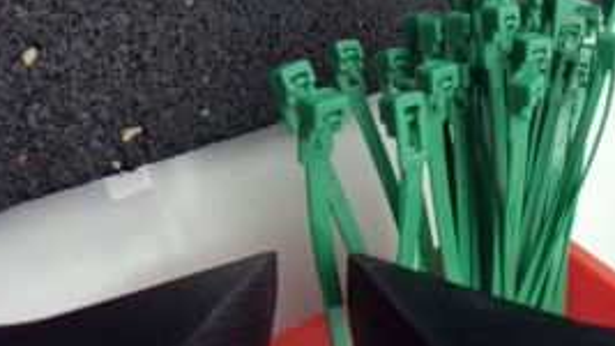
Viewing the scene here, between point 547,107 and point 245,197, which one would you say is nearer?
point 547,107

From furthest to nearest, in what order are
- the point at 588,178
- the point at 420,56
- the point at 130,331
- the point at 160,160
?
the point at 588,178, the point at 160,160, the point at 420,56, the point at 130,331

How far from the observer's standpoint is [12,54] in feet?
0.422

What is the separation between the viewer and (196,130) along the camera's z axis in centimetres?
16.0

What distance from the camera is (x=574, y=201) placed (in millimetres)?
131

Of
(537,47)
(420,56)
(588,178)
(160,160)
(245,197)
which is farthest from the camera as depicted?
(588,178)

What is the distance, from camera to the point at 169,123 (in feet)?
0.506

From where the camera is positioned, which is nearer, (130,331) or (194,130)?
(130,331)

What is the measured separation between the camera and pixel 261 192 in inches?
7.06

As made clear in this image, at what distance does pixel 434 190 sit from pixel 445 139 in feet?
0.041

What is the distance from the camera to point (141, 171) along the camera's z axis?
0.519 feet

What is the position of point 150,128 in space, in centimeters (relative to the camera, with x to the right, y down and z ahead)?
(-4.7, -1.3, 15.1)

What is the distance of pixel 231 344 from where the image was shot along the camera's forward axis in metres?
0.073

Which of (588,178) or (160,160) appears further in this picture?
(588,178)

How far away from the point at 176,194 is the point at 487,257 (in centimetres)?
9.6

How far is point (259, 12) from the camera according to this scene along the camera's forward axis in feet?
0.552

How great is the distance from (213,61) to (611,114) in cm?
28.9

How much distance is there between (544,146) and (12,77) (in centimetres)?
14.4

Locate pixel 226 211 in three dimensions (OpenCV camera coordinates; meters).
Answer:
(-0.027, 0.013, 0.174)

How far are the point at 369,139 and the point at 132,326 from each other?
92 mm

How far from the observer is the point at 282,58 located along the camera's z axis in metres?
0.173

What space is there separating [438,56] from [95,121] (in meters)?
0.096

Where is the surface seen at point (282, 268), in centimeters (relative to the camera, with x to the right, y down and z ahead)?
(-0.9, 3.4, 18.5)
